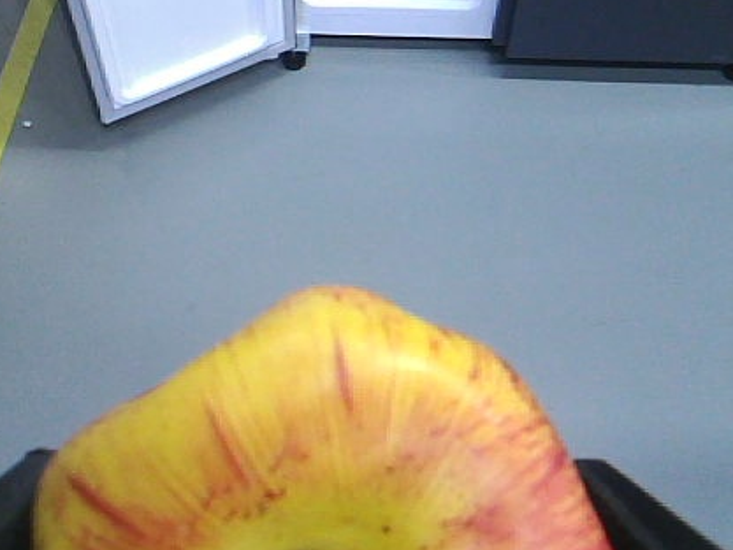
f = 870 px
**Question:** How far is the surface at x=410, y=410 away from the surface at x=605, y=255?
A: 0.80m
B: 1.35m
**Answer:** B

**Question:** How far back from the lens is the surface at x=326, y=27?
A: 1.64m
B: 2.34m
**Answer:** A

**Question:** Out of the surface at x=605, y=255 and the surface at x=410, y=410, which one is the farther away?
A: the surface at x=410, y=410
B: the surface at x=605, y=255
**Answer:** B

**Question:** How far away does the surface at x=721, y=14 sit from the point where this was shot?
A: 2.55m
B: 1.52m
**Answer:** B

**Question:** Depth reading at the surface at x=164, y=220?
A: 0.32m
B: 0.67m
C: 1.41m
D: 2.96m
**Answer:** C

